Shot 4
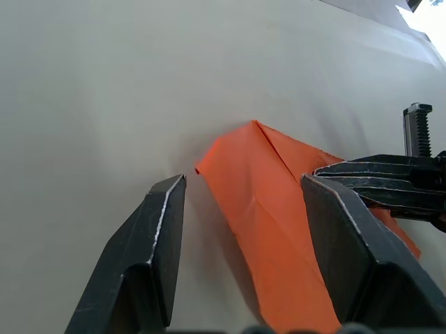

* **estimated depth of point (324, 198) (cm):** 8
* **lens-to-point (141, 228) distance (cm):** 7
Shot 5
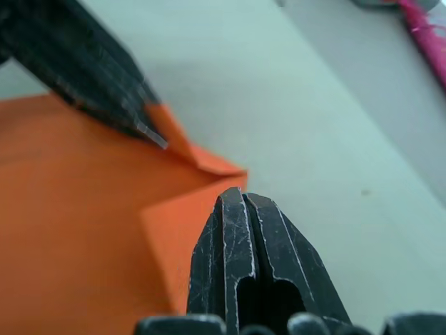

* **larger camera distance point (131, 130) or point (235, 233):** point (131, 130)
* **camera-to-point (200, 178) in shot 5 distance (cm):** 14
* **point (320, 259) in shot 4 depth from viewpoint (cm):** 8
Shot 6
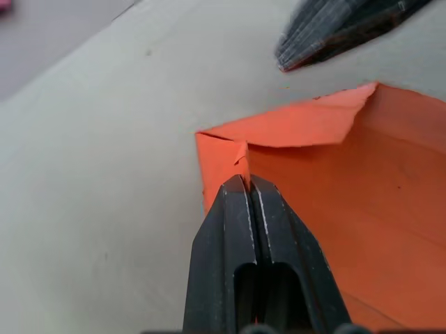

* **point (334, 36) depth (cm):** 10
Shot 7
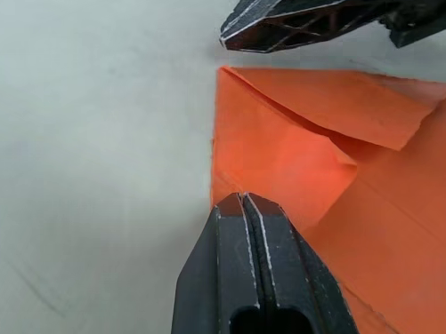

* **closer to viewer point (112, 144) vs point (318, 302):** point (318, 302)
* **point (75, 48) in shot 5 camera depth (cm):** 11
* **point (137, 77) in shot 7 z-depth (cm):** 14
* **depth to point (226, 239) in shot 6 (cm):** 6
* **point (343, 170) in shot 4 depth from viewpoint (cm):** 16
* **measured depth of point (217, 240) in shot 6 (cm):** 6
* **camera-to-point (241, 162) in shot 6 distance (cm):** 10
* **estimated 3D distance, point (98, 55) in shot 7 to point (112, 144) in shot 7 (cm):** 5
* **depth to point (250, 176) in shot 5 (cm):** 17
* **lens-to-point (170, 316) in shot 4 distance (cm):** 7
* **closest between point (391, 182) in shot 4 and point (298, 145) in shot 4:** point (391, 182) in shot 4
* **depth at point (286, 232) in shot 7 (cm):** 7
